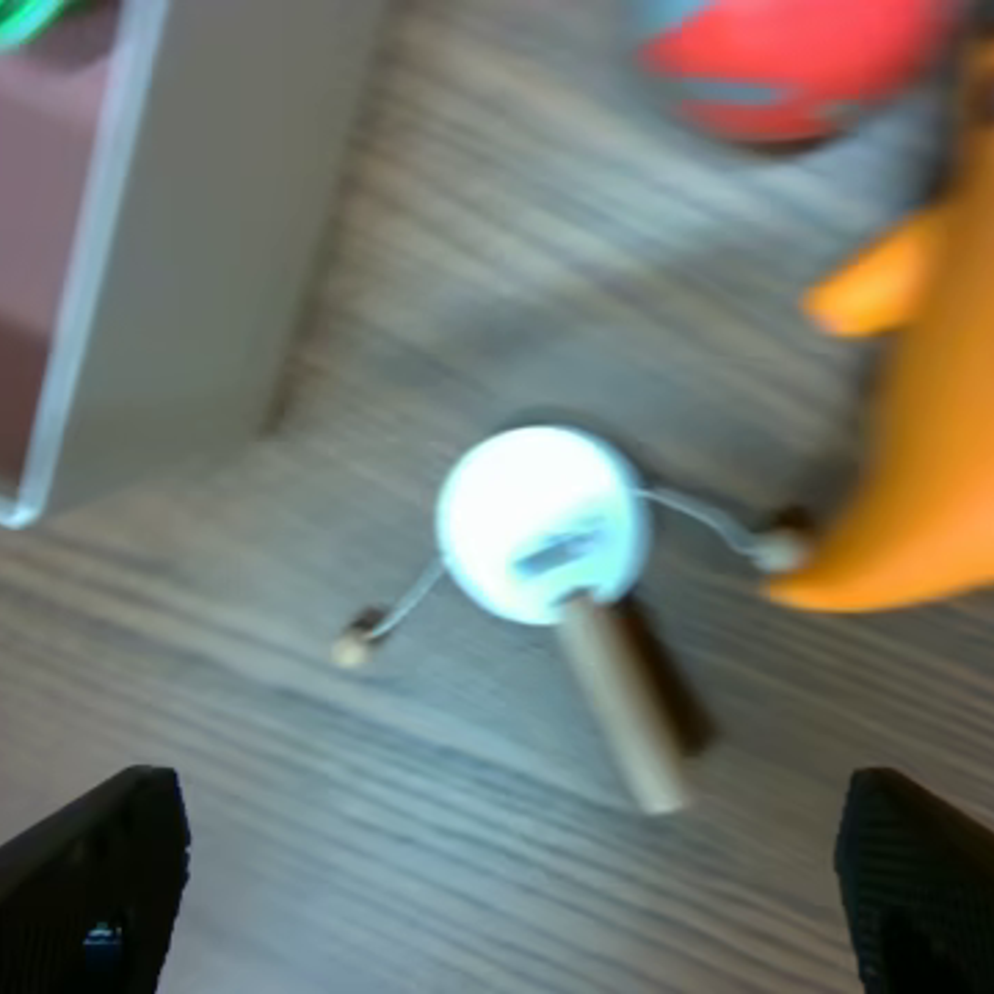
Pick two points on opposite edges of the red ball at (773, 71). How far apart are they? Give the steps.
Real size ≈ 4.7 cm
Edges: (653, 71), (918, 71)
Size in the image = 918 - 653 = 265 px
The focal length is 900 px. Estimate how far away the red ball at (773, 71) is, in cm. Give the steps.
Distance from the camera = focal length × real size / size in the image = 900 × 4.7 / 265 = 16.0 cm
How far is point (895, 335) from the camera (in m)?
0.204
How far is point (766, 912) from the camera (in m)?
0.245
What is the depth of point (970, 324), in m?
0.159
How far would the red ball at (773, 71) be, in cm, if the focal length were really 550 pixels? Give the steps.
Distance from the camera = focal length × real size / size in the image = 550 × 4.7 / 265 = 9.8 cm
